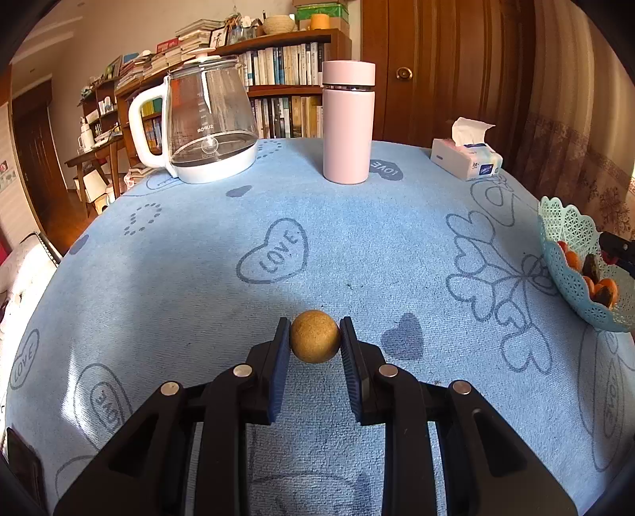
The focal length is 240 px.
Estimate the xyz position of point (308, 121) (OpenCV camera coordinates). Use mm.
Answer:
(-27, -604, 929)

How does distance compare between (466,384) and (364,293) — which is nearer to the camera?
(466,384)

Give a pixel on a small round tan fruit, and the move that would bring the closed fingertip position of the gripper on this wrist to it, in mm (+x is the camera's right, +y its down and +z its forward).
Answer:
(315, 337), offset (0, 0, -22)

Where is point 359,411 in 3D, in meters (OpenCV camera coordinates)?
(0.015, 0.049, 0.069)

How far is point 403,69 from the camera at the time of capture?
78.6cm

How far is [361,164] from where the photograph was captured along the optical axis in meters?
0.298

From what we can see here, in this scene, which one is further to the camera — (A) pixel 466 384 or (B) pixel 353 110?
(B) pixel 353 110

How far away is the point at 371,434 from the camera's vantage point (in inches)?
4.16

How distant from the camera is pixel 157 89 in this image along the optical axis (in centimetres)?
23.0

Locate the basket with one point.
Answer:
(572, 234)

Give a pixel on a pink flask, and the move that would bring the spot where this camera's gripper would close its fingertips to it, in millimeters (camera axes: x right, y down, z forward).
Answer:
[347, 123], offset (38, -198, 123)

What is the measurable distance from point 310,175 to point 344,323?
0.256 m

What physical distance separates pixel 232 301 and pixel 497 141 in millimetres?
1281

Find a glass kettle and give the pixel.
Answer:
(206, 118)

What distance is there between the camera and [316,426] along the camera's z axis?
110 millimetres

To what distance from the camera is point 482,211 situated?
0.263 metres

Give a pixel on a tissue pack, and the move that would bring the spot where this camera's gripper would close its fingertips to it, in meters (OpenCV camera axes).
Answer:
(466,153), offset (0.249, -0.213, 0.185)

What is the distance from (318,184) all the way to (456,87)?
1028 mm

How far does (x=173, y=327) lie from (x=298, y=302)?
0.095 m

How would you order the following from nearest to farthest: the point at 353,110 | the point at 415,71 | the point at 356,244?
the point at 356,244, the point at 353,110, the point at 415,71

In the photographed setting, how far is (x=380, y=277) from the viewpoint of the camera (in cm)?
19.0

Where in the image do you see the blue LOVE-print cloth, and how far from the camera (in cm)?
(277, 222), 23.9 cm

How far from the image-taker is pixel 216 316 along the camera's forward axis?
0.527ft
